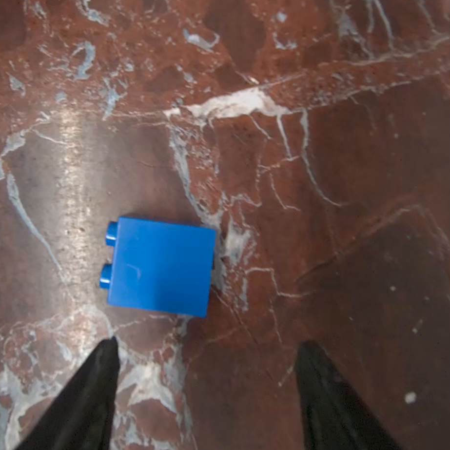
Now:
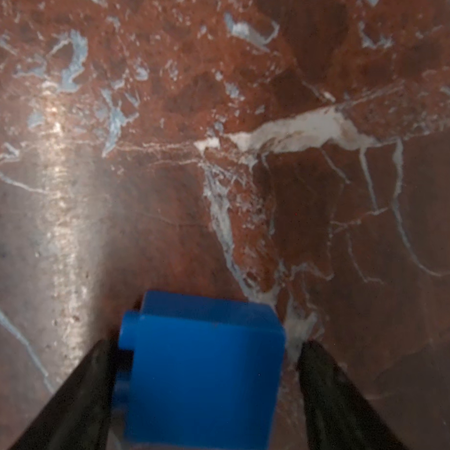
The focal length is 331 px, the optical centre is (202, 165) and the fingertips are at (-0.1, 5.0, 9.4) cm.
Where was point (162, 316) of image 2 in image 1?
[134, 218]
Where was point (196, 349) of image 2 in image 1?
[157, 237]
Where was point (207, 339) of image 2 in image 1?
[165, 231]
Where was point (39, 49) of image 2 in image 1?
[65, 53]
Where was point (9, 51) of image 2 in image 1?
[46, 54]
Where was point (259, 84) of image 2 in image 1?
[206, 73]
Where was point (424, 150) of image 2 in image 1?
[323, 116]
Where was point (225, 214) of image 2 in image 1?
[184, 159]
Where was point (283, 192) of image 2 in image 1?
[224, 145]
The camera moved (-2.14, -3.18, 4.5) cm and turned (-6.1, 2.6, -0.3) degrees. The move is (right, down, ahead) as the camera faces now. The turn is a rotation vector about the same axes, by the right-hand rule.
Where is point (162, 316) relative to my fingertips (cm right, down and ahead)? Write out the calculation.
Match in image 1: (134, 218)
Lens distortion: small
With the camera's turn undone = (134, 218) rotated by (6.1, -2.6, 0.3) degrees = (119, 182)
Disparity in y = 182 - 316 = -134 px
Pixels from centre = 182 - 165 = 17 px
Depth = (focal length · move down - pixels from centre · move ahead) / disparity = (331 · (-3.18) - 17 · 4.5) / (-134) = (-1052.58 - 76.5) / (-134) = -1129.08 / (-134) = 8.4 cm
Right of the camera ≈ -1.0 cm
Down from the camera ≈ 3.6 cm
From the fingertips = (right, down, depth) - fingertips = (-1.0, 3.6, 8.4) - (-0.1, 5.0, 9.4) = (-0.9, -1.4, -1.0) cm
Between the fingers? maybe
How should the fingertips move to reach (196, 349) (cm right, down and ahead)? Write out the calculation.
Match in image 1: (157, 237)
Lens distortion: small
With the camera's turn undone = (157, 237) rotated by (6.1, -2.6, 0.3) degrees = (142, 201)
Disparity in y = 201 - 349 = -148 px
Pixels from centre = 201 - 165 = 36 px
Depth = (focal length · move down - pixels from centre · move ahead) / disparity = (331 · (-3.18) - 36 · 4.5) / (-148) = (-1052.58 - 162) / (-148) = -1214.58 / (-148) = 8.2 cm
Right of the camera ≈ -0.2 cm
Down from the camera ≈ 4.2 cm
From the fingertips = (right, down, depth) - fingertips = (-0.2, 4.2, 8.2) - (-0.1, 5.0, 9.4) = (-0.1, -0.8, -1.2) cm
Between the fingers? maybe
